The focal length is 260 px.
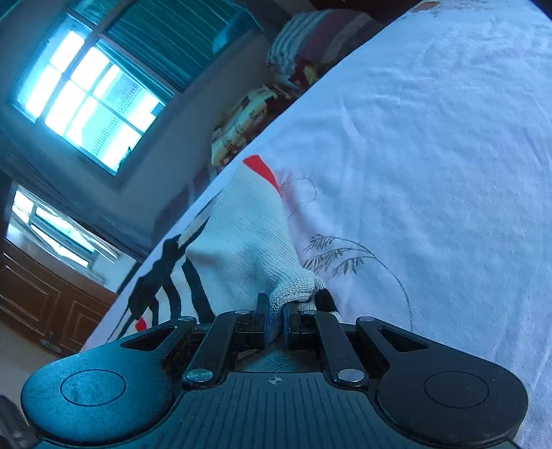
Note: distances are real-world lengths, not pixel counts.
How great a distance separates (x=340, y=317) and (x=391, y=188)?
3.45 inches

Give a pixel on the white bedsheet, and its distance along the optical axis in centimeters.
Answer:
(431, 155), 14.0 centimeters

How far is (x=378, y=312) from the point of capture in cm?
12.0

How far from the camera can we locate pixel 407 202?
0.138 metres

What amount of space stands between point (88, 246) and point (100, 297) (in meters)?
1.856

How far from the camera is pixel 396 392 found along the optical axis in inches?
1.84

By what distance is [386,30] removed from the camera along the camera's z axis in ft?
0.967

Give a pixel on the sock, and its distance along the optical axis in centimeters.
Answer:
[241, 249], 19.5 centimeters

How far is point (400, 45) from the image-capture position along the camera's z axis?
0.239 meters

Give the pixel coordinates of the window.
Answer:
(93, 100)

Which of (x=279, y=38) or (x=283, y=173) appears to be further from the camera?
(x=279, y=38)

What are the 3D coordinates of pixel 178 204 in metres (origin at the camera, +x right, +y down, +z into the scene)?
(-0.637, -0.220, 1.573)

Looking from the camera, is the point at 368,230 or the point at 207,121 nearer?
the point at 368,230

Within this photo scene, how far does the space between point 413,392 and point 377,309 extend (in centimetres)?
7.7

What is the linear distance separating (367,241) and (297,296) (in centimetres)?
5.5

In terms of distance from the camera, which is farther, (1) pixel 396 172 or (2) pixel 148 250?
(2) pixel 148 250

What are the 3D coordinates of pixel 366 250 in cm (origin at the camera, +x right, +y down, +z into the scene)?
(5.2, 0.7, 14.4)

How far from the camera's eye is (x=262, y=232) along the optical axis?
189 millimetres

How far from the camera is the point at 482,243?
0.321 feet

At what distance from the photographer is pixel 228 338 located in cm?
7.4
